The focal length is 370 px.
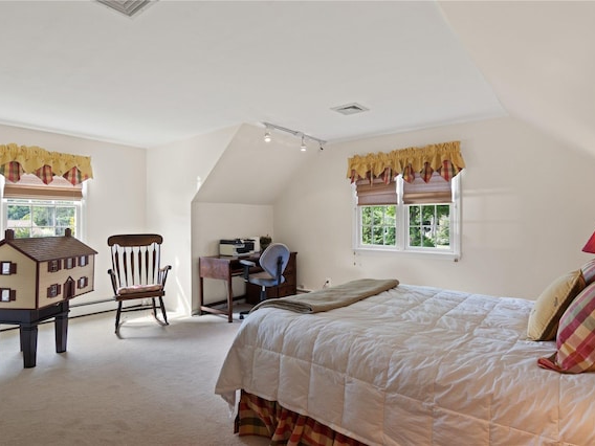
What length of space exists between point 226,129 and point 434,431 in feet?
12.3

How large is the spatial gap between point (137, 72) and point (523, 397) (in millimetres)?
3006

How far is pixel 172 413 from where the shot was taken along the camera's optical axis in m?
2.38

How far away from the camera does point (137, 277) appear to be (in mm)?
4922

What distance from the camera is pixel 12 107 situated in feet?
11.8

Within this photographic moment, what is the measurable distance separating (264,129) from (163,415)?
3.13m

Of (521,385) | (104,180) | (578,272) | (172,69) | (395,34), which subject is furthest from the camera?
(104,180)

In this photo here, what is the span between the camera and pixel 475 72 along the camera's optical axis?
2720 millimetres

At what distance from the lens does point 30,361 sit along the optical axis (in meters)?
3.10

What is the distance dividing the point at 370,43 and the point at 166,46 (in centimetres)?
129

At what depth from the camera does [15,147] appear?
4154 millimetres

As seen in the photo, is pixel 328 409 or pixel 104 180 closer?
pixel 328 409

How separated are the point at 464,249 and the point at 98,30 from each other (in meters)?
3.82

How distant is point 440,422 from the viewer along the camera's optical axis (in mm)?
1384

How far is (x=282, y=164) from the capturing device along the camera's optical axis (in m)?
5.21

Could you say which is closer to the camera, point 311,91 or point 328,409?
point 328,409

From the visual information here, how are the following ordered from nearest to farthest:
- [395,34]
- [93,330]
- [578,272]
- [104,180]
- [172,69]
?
1. [578,272]
2. [395,34]
3. [172,69]
4. [93,330]
5. [104,180]

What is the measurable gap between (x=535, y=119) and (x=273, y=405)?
9.75ft

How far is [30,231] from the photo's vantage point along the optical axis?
4.41 meters

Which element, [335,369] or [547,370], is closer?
[547,370]

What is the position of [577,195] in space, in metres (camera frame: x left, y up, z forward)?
(-2.63, 0.26, 3.41)

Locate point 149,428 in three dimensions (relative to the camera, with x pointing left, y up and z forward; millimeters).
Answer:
(871, -1212, 2210)

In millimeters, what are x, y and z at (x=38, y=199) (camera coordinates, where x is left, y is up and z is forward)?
(3035, 277, 4438)
